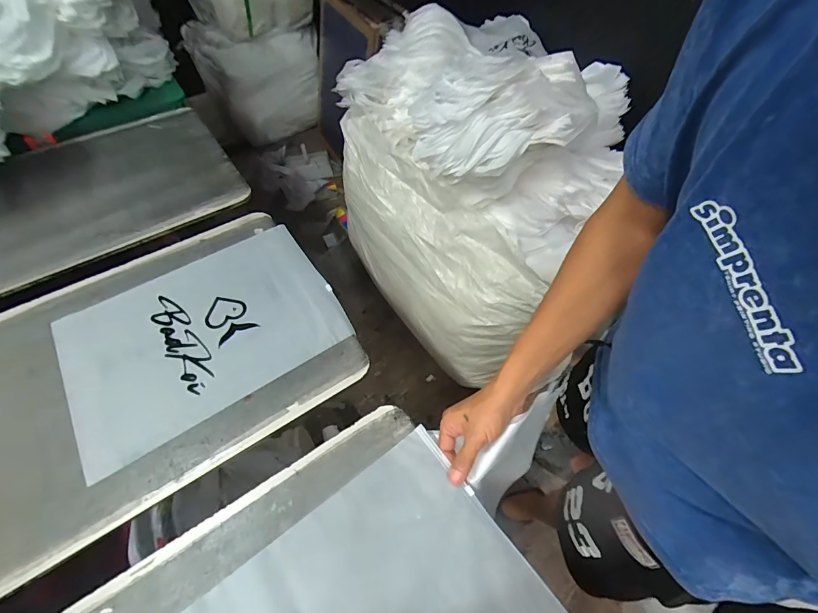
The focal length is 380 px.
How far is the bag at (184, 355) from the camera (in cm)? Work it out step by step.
Edges: (71, 422), (324, 278)
Real size ≈ 44.8 cm
Apparent size = √((324 - 71)² + (422 - 278)²) = 291 px
Distance = focal length · real size / apparent size = 380 · 44.8 / 291 = 58.5 cm
